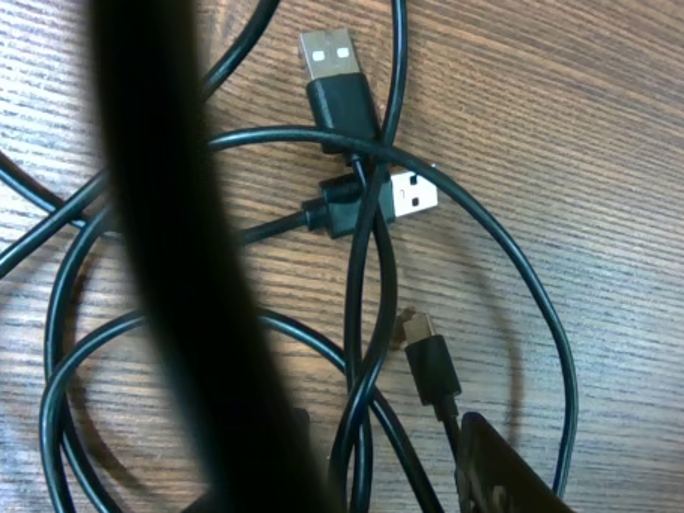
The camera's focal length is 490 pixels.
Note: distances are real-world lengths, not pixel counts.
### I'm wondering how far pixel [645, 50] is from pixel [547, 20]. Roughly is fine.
4 cm.

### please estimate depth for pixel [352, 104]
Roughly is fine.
12 cm.

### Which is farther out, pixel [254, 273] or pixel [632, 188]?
Pixel [632, 188].

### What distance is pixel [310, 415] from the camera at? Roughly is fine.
13 cm.

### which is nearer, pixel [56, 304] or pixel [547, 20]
Pixel [56, 304].

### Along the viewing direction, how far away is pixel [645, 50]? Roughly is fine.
14 cm.

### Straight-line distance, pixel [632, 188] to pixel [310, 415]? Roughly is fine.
12 cm.

